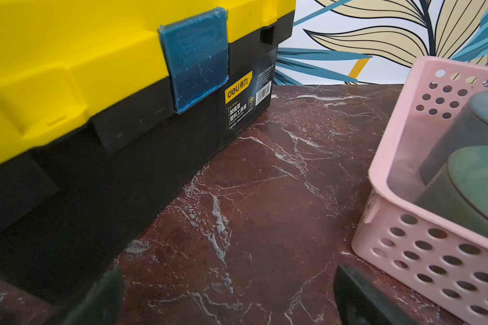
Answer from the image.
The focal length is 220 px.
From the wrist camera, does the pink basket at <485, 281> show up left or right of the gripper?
right
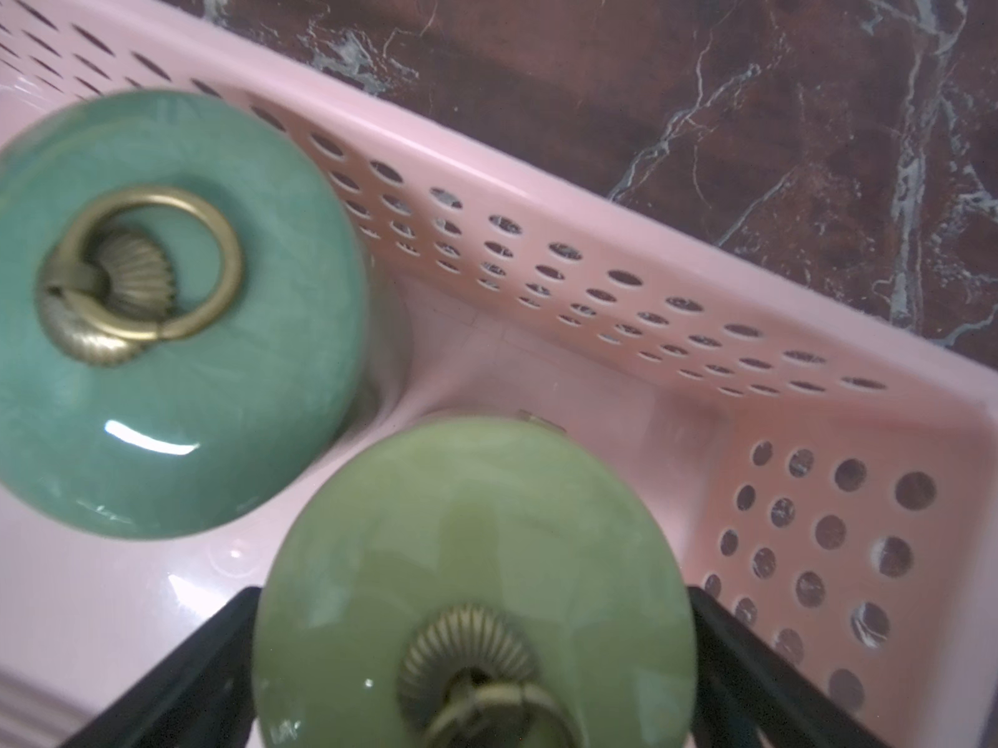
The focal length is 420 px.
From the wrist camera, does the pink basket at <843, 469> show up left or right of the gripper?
right
